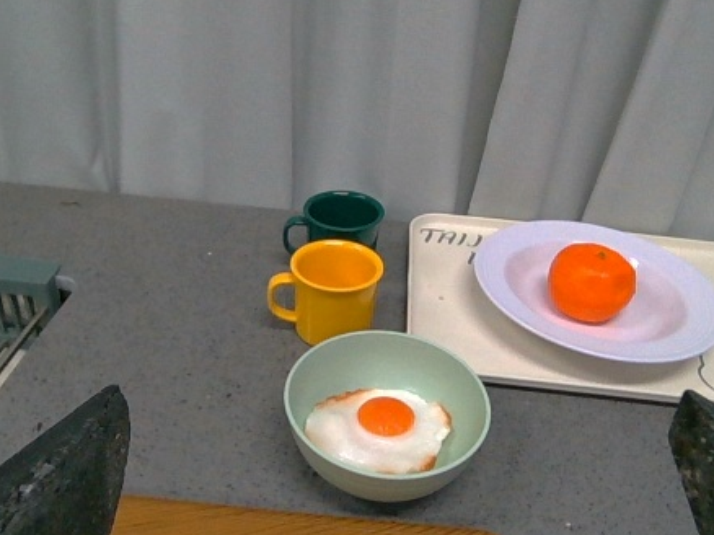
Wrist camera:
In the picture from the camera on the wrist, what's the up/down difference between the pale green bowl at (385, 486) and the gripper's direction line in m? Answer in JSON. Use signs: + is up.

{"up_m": -0.220}

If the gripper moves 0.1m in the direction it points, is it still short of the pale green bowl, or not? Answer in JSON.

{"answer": true}

